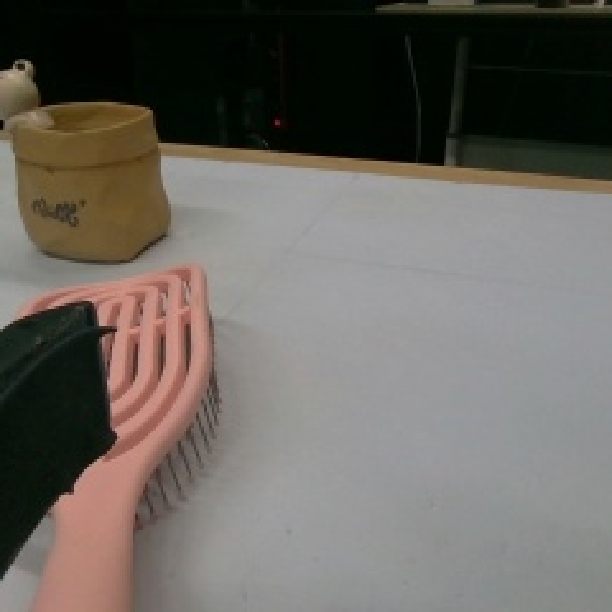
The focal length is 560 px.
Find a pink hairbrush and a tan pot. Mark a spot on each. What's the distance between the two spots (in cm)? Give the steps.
Pink hairbrush: at (154, 383), depth ≈ 17.7 cm
Tan pot: at (87, 179), depth ≈ 29.1 cm
Difference in the image plane ≈ 11.6 cm
Depth difference = 29.1 − 17.7 = 11.4 cm
Total distance = √(difference in the image plane² + depth difference²) = √(11.6² + 11.4²) = 16.3 cm
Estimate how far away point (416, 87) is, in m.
1.623
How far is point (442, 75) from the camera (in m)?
1.590
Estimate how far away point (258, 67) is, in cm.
174.7
